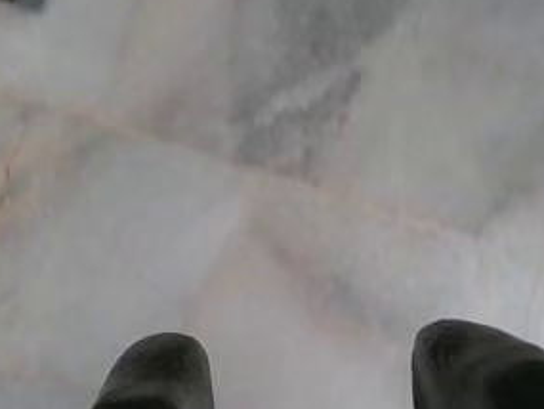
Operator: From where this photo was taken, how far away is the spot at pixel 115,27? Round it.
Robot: 75 cm.
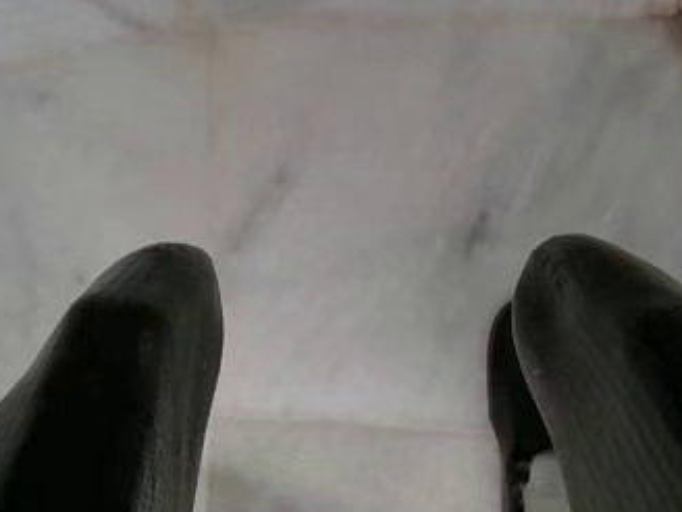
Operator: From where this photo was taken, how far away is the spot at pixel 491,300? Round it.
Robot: 67 cm.
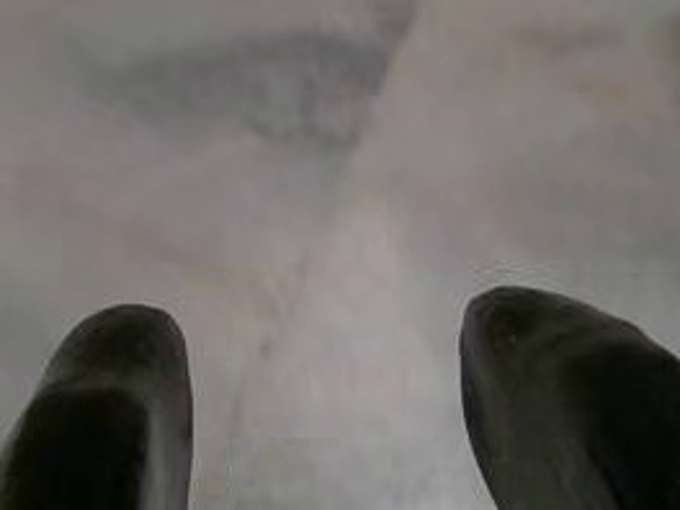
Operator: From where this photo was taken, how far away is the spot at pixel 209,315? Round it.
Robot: 66 cm.
